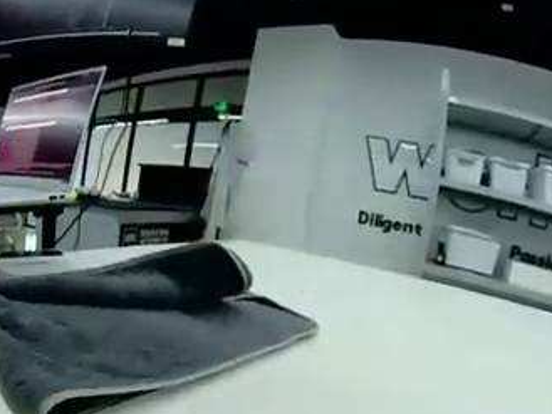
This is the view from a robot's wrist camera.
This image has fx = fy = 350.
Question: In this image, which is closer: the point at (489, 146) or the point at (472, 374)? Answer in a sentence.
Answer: In this photo, of the point at (489, 146) and the point at (472, 374), the one closer to the camera is the point at (472, 374).

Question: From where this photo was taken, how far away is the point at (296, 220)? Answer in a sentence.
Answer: The point at (296, 220) has a depth from the camera of 2.95 metres.

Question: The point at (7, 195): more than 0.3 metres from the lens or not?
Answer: yes

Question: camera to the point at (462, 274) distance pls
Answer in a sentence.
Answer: The camera is separated from the point at (462, 274) by 2.06 metres.

